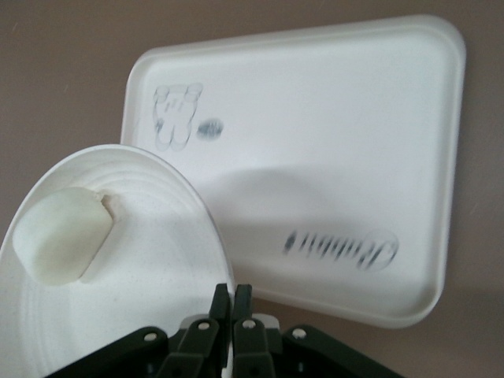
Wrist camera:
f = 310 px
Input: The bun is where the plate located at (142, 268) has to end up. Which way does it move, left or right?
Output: Left.
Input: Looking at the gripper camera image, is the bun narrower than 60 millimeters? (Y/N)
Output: Y.
